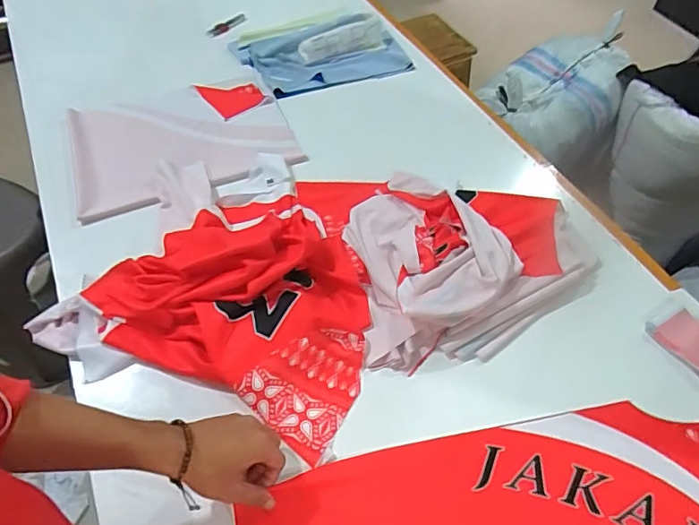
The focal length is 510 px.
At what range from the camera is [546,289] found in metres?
0.679

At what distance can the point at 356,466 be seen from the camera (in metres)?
0.561

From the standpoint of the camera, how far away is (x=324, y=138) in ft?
3.801

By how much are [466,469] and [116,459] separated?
0.362 m

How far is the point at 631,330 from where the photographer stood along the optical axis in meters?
0.660

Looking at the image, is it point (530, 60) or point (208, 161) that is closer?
point (208, 161)

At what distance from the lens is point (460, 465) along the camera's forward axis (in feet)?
1.863

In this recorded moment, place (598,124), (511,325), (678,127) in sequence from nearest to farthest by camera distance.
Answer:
(511,325), (678,127), (598,124)

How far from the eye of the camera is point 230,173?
85.7 cm

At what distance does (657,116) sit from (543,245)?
0.658m

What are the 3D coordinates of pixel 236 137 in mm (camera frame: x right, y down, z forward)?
(-205, -227, 918)

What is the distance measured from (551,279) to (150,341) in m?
0.535

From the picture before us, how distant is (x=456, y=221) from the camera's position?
0.714 metres

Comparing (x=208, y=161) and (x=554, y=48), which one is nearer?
(x=208, y=161)

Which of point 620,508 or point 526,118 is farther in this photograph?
point 526,118

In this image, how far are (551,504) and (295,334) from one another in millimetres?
343

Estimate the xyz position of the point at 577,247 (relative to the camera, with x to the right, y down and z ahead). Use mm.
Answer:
(331, -21, 733)

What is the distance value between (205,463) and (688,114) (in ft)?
3.962

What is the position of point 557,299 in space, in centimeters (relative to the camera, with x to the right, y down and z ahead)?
(27.9, 5.0, 68.0)

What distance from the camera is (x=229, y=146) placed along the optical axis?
90.8 centimetres

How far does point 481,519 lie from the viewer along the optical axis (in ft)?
1.774

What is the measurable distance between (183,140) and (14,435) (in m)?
0.612

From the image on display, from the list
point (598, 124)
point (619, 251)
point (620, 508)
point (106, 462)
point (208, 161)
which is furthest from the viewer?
point (598, 124)
